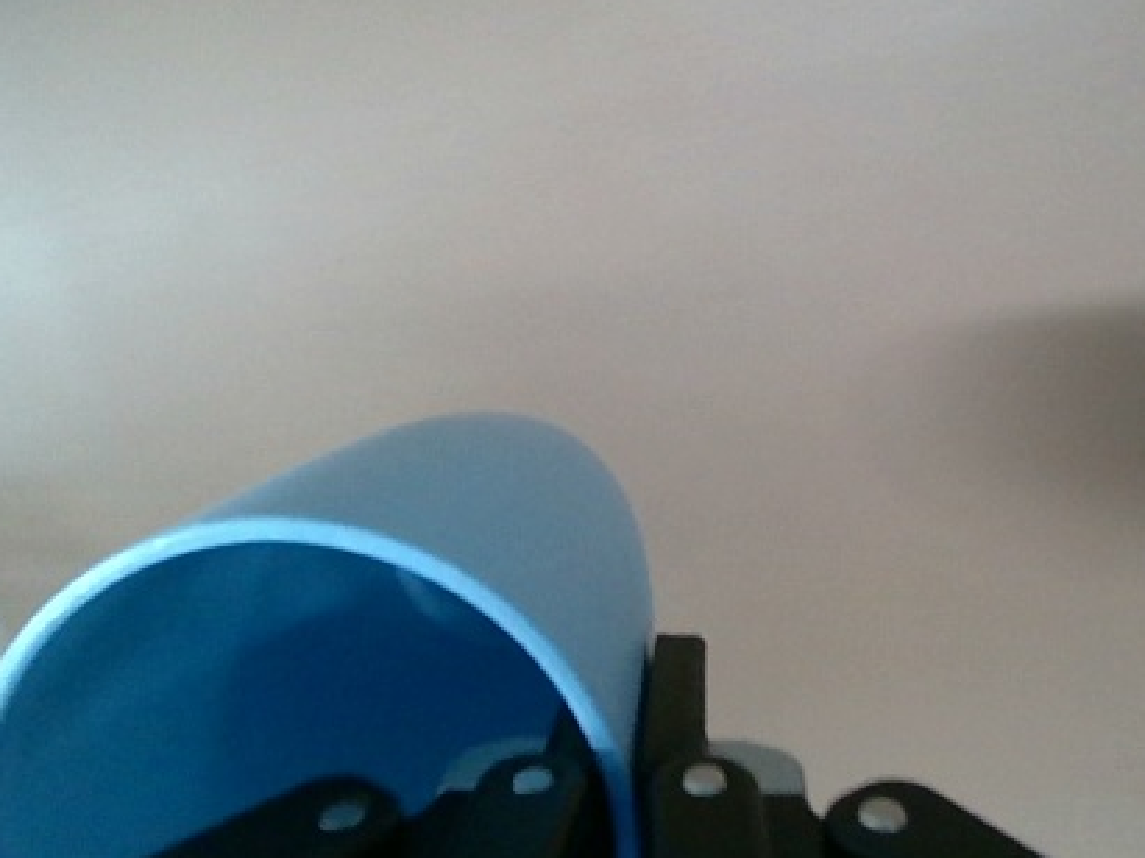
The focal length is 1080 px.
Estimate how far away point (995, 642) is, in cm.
38.4
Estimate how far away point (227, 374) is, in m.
0.585
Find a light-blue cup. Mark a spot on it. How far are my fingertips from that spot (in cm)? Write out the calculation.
Where the fingertips would meet: pixel (649, 700), depth ≈ 16.4 cm
Light-blue cup: pixel (399, 608), depth ≈ 20.7 cm
Forward = object depth - fingertip depth = 20.7 - 16.4 = 4.3 cm
Right of the fingertips ≈ -5.1 cm
Down from the fingertips ≈ -0.2 cm
Distance = sqrt(forward^2 + right^2 + down^2) = sqrt(4.3^2 + (-5.1)^2 + (-0.2)^2) = 6.7 cm
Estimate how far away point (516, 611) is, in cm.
12.2
